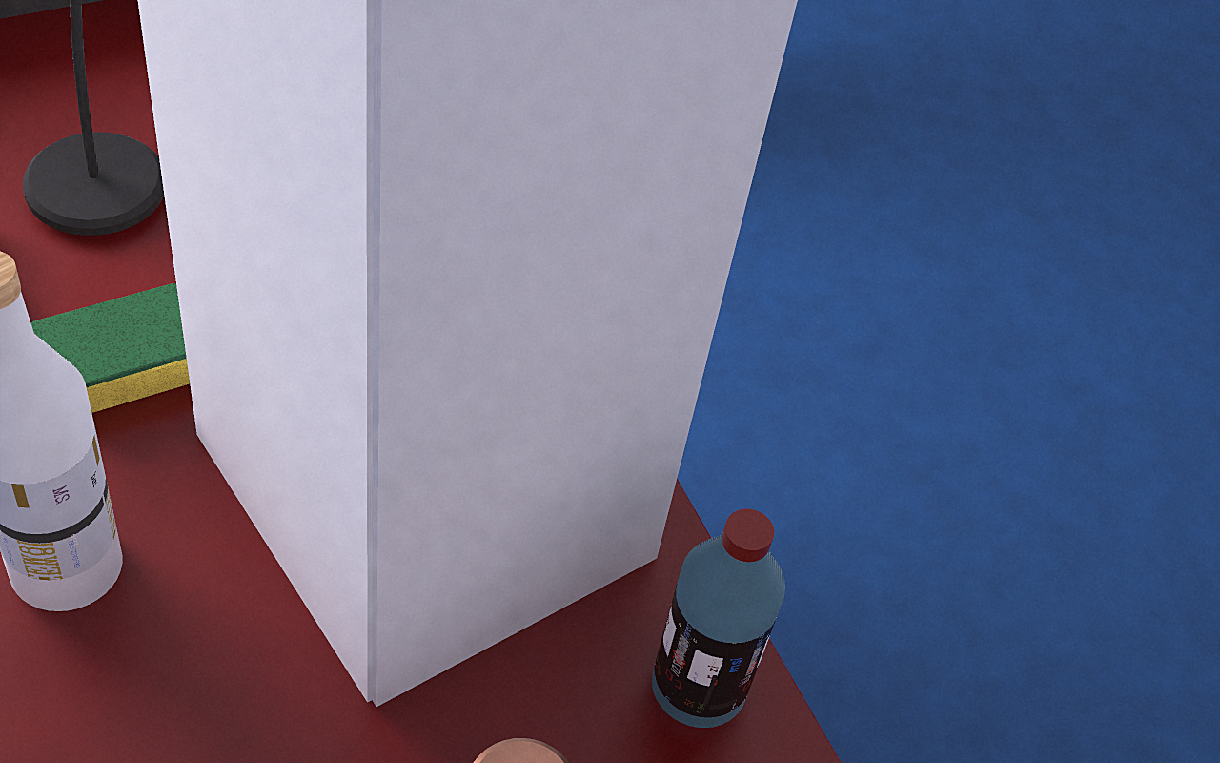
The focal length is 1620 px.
Grasp planning: width of the bottle at (719,623) (metres)? Reply in plain English.
Roughly 0.065 m.
Is the sponge at (122,345) or the bottle at (719,623) the nearer one? Reply in plain English.
Going with the bottle.
